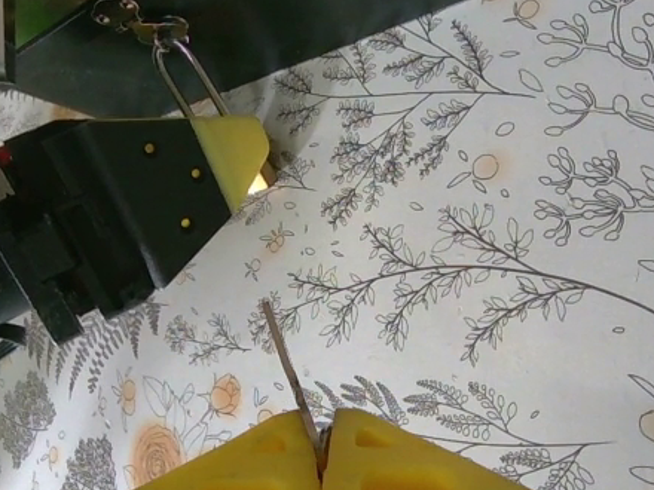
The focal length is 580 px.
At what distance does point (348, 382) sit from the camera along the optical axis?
0.703 ft

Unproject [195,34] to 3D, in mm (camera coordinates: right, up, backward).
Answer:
(-53, 84, -227)

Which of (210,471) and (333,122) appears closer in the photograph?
(210,471)

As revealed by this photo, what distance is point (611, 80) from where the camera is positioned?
0.565 ft

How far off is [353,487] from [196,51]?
211mm

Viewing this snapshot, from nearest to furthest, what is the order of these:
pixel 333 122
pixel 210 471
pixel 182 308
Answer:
pixel 210 471 < pixel 333 122 < pixel 182 308

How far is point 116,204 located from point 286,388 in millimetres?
99

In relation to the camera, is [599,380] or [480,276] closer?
[599,380]

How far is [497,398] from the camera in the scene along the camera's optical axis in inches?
7.08

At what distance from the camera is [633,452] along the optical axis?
6.12 inches

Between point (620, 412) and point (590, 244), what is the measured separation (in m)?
0.047

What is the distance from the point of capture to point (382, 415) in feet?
0.669

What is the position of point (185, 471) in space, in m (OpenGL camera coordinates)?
(-0.018, -0.028, -0.073)

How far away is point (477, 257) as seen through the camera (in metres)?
0.191

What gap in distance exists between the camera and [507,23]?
196 mm

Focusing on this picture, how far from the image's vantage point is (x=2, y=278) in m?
0.190

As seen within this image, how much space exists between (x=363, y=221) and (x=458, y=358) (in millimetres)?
62

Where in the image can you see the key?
[286, 360]
